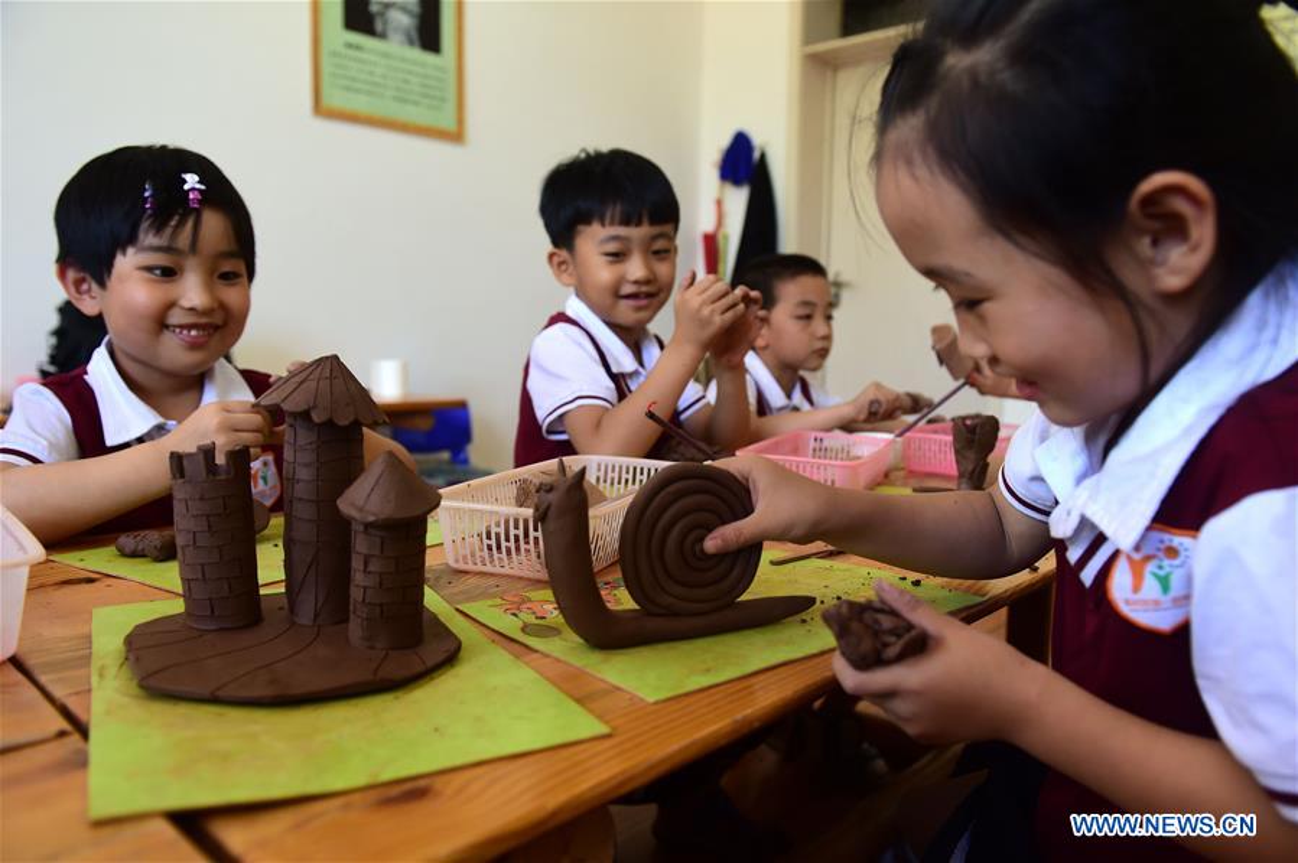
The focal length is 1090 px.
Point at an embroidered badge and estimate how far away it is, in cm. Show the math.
Pixel: (1154, 579)
Edges: (1141, 628), (1170, 528)
Size in pixels = sqrt((1170 - 1141)^2 + (628 - 528)^2) = 104 px
Actual size ≈ 5.8 cm
Depth = focal length * actual size / size in pixels = 1090 * 5.8 / 104 = 60.8 cm
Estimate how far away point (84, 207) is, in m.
1.098
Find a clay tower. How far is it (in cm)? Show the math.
Pixel: (321, 481)
Edges: (315, 622), (324, 357)
Size in pixels = sqrt((324 - 315)^2 + (622 - 357)^2) = 265 px
Actual size ≈ 16.2 cm
Depth = focal length * actual size / size in pixels = 1090 * 16.2 / 265 = 66.6 cm
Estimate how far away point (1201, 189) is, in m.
0.563
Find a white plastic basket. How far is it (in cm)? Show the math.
Pixel: (516, 528)
Edges: (443, 540), (669, 462)
Size in pixels = sqrt((669 - 443)^2 + (540 - 462)^2) = 239 px
Actual size ≈ 18.6 cm
Depth = focal length * actual size / size in pixels = 1090 * 18.6 / 239 = 84.8 cm
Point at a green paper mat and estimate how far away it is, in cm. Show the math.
Pixel: (702, 651)
Edges: (459, 608), (979, 599)
Size in pixels = sqrt((979 - 459)^2 + (608 - 599)^2) = 520 px
Actual size ≈ 32.9 cm
Depth = focal length * actual size / size in pixels = 1090 * 32.9 / 520 = 69.0 cm
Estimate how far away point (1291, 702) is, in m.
0.530
